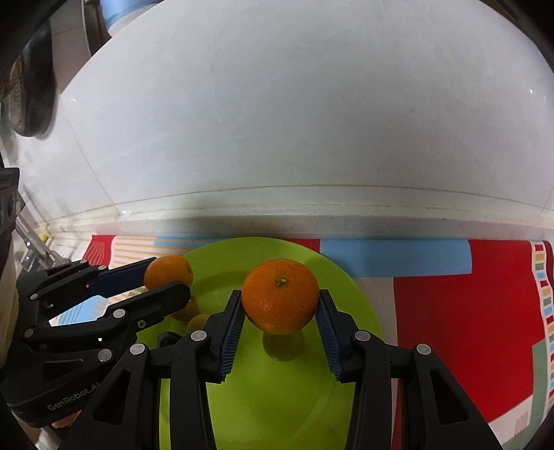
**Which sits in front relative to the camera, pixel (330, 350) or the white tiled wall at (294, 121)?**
It looks like pixel (330, 350) is nearer.

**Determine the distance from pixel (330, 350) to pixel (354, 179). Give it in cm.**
The distance is about 13 cm.

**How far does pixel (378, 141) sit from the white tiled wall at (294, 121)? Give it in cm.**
Around 6 cm, point to point.

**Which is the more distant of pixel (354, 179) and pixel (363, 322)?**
Pixel (354, 179) is the more distant one.

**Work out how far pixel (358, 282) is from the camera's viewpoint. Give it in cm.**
17 cm.

